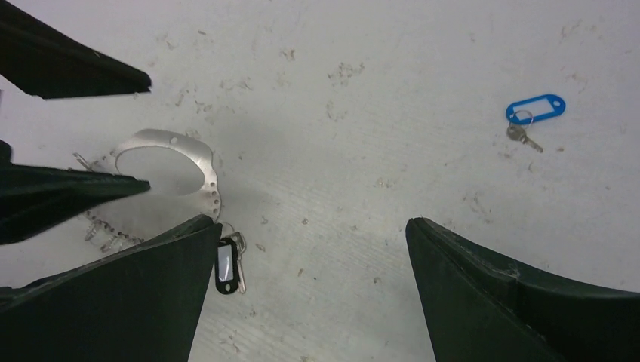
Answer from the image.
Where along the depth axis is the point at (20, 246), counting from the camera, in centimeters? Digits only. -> 34
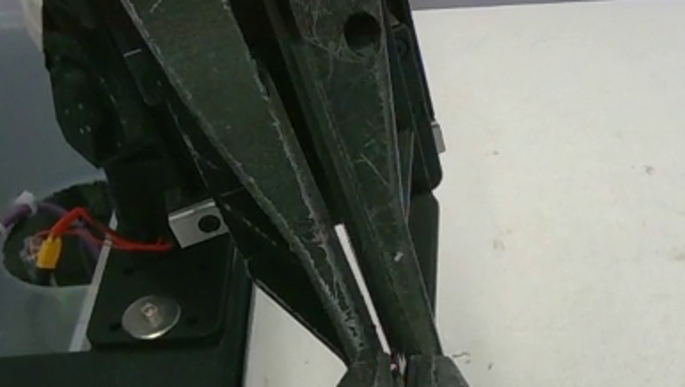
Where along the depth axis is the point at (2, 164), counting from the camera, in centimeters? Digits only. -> 54
